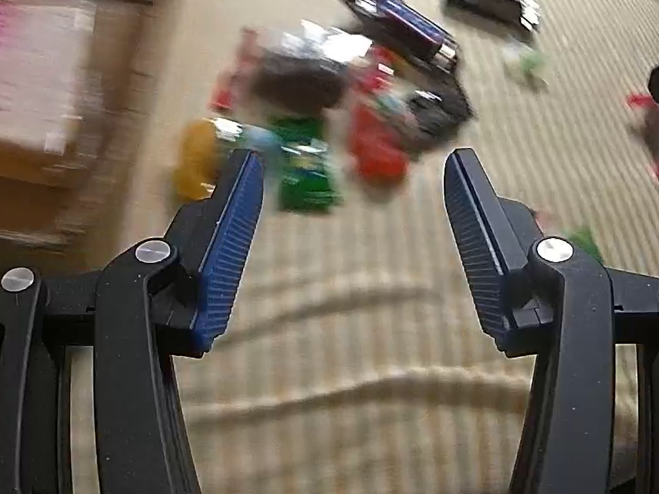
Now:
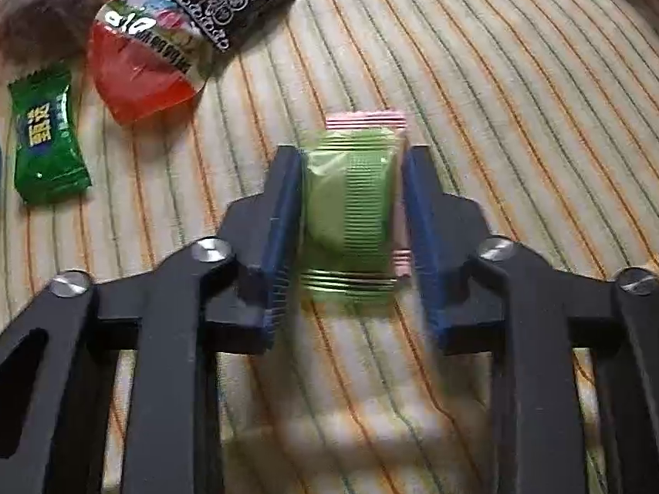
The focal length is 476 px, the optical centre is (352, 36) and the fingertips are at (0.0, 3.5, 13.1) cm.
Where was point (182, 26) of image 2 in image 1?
[410, 125]
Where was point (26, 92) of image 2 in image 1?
[290, 130]
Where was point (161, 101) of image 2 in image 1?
[391, 168]
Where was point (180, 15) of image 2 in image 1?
[409, 117]
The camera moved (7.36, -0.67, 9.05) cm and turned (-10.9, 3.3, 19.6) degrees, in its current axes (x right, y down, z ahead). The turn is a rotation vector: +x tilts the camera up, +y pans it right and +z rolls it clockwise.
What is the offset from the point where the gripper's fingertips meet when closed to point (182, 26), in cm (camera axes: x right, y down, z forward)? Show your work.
In image 1: (410, 125)
Lens distortion: small
Corrected for the turn = (410, 125) rotated by (10.9, -3.3, -19.6) degrees = (393, 15)
Shift in x = 393 − 182 = 211 px
Pixels from centre = 393 − 352 = 41 px
Depth = (focal length × move right − pixels from centre × move ahead) ÷ shift = (476 × 7.36 − 41 × 9.05) ÷ 211 = (3503.36 − 371.05) ÷ 211 = 3132.31 ÷ 211 = 14.8 cm
Right of the camera ≈ -5.6 cm
Down from the camera ≈ -0.3 cm
From the fingertips = (right, down, depth) − fingertips = (-5.6, -0.3, 14.8) − (0.0, 3.5, 13.1) = (-5.6, -3.8, 1.7) cm
If I closed now, would that point be between the fingertips? no
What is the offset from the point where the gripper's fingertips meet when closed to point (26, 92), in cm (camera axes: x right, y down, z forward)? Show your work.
In image 1: (290, 130)
Lens distortion: too large to triangulate
Depth ≈ 12.7 cm
Right of the camera ≈ -10.6 cm
Down from the camera ≈ 1.8 cm
From the fingertips = (right, down, depth) − fingertips = (-10.6, 1.8, 12.7) − (0.0, 3.5, 13.1) = (-10.6, -1.7, -0.4) cm
If I closed now, would that point be between the fingertips? no
